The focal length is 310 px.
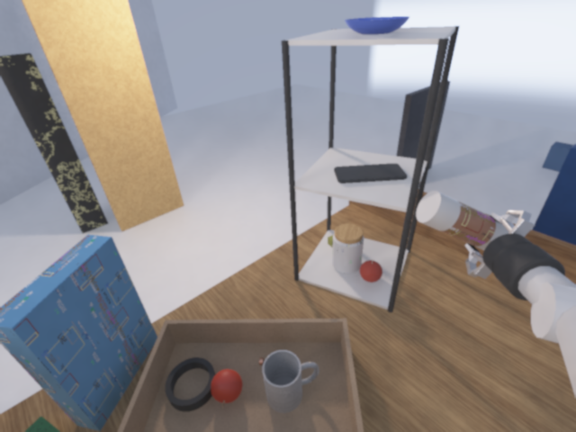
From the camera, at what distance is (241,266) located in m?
1.86

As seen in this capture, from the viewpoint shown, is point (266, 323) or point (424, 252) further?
point (424, 252)

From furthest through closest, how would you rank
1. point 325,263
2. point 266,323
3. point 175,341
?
1. point 325,263
2. point 175,341
3. point 266,323

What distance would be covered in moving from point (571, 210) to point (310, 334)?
1110mm

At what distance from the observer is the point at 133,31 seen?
5.930 feet

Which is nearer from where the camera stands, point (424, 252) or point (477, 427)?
point (477, 427)

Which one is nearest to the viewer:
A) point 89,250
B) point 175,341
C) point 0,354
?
point 89,250

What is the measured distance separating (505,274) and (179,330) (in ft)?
2.08

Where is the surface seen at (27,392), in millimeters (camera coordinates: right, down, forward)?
(-1078, 732, 1294)

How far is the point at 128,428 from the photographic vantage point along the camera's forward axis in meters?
0.53

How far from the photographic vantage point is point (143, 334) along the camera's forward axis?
2.254 ft

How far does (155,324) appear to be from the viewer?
778mm

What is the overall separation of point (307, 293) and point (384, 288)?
0.672 feet

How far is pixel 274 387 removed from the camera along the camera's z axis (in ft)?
1.78

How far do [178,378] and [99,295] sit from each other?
0.25 meters

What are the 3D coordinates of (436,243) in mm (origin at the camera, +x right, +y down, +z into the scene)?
(466, 86, 979)

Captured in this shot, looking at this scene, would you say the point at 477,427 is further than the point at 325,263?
No

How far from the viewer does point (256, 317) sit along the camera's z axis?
0.78m

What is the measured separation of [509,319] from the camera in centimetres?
73.9

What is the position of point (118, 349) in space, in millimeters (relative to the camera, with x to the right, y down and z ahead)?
(-333, 262, 613)

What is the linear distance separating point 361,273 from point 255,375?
36.8 cm

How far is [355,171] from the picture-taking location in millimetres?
740

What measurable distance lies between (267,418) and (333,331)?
21.2cm
